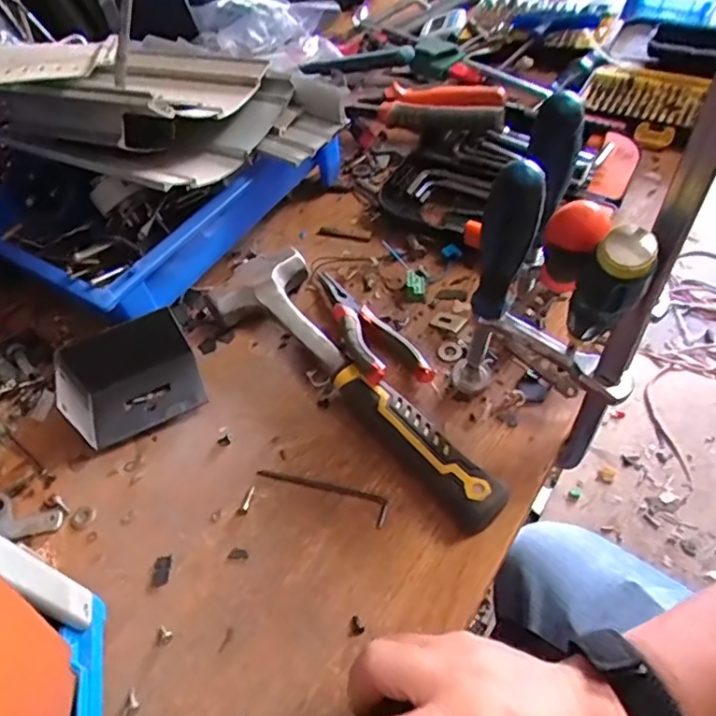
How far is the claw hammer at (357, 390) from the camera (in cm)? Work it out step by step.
Edges: (236, 268), (507, 502)
Real span across the line of sight ≈ 28.2 cm
Span in pixels = sqrt((507 - 236)^2 + (502 - 268)^2) = 358 px
Focal length ≈ 580 px
Distance from the camera = focal length * real span / span in pixels = 580 * 28.2 / 358 = 45.7 cm
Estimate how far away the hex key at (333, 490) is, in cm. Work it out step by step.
Edges: (260, 469), (383, 524)
Real span across the line of sight ≈ 9.7 cm
Span in pixels = sqrt((383 - 260)^2 + (524 - 469)^2) = 135 px
Distance from the camera = focal length * real span / span in pixels = 580 * 9.7 / 135 = 41.7 cm
